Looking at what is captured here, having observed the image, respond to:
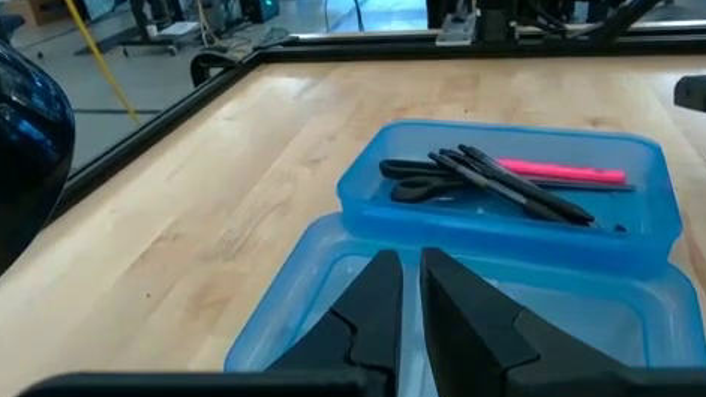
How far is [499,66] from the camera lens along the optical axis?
653mm

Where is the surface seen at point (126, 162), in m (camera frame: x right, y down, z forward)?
(-0.236, -0.038, 0.507)

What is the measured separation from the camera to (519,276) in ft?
0.972

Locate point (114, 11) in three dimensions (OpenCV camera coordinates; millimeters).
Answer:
(-2287, -1797, 4583)

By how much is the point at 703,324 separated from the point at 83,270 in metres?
0.401

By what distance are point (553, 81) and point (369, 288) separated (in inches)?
22.75

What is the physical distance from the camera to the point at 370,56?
0.736 m

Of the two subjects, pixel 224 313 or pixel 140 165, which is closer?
pixel 224 313

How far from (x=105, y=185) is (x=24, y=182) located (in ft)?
1.062

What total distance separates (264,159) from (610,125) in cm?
34.4

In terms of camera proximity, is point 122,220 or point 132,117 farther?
point 132,117

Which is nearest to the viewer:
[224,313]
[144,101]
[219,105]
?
[224,313]

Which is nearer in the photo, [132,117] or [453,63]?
[453,63]

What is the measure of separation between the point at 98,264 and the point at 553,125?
42.8 cm

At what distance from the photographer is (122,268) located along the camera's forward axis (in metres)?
0.356

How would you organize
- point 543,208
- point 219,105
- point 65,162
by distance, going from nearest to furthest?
point 65,162 < point 543,208 < point 219,105

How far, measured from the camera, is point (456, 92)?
0.587m

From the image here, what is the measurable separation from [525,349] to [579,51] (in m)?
0.699

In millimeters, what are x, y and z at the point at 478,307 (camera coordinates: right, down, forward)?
(20, 17, 76)

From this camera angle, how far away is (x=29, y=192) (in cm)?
17.5

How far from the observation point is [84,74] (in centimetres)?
388.6

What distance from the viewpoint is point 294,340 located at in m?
0.280

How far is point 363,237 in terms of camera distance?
335mm
